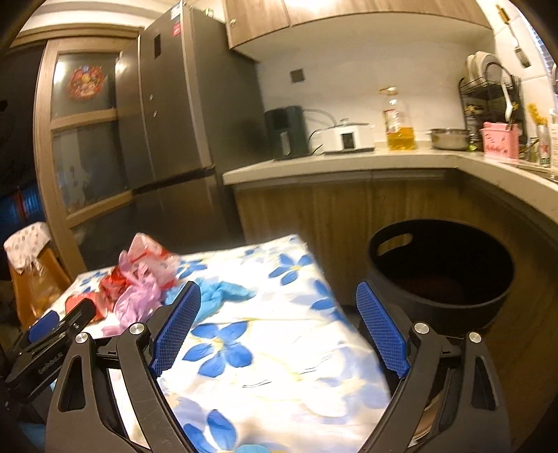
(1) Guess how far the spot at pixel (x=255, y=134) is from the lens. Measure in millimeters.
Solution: It's about 1212 mm away.
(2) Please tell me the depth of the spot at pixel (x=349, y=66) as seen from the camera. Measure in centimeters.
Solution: It's about 99.2 cm away.
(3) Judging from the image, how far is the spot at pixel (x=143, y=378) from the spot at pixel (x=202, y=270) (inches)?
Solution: ~16.2 in
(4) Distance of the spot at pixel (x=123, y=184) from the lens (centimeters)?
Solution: About 118.0 cm.
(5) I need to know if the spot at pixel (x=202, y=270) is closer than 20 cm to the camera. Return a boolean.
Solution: false
